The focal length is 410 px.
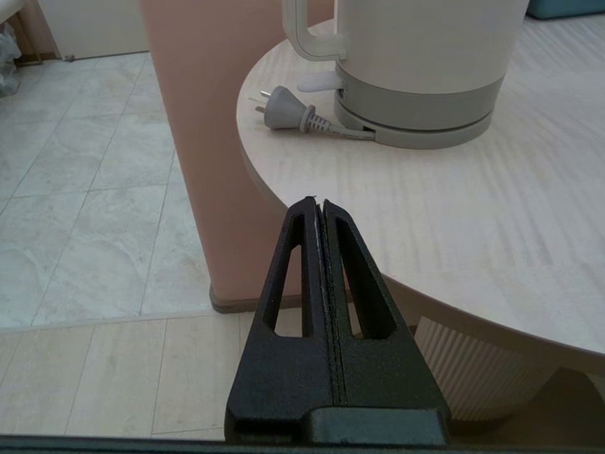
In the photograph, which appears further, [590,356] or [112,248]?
[112,248]

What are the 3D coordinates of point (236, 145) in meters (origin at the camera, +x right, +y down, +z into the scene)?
(-0.125, -0.153, 0.776)

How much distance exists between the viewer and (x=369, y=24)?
0.300 metres

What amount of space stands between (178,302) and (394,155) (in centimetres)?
92.8

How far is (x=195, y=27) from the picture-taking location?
63.2 centimetres

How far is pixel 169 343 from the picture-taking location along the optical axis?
1.039 metres

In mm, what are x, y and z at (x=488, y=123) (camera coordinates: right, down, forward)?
(160, -89, 364)

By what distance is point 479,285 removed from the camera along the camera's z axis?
245 millimetres

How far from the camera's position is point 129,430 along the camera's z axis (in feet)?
2.950

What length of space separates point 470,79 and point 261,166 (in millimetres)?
169

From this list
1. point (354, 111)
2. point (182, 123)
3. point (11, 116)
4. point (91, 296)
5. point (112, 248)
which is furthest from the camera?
point (11, 116)

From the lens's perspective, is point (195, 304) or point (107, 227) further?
point (107, 227)

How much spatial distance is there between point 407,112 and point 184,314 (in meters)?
0.926

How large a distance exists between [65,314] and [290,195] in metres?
1.065

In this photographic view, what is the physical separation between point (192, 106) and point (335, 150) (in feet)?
1.492

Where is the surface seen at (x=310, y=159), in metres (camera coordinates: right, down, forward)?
(0.006, -0.055, 0.337)

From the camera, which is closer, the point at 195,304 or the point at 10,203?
the point at 195,304

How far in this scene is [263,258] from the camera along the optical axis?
1.003 m

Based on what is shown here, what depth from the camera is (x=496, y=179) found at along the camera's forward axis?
0.317m

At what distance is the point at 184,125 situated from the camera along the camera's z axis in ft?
2.426

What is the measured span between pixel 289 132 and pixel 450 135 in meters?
0.134

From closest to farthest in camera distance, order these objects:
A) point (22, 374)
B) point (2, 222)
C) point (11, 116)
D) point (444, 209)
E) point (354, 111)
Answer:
point (444, 209)
point (354, 111)
point (22, 374)
point (2, 222)
point (11, 116)

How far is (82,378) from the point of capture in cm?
97.6
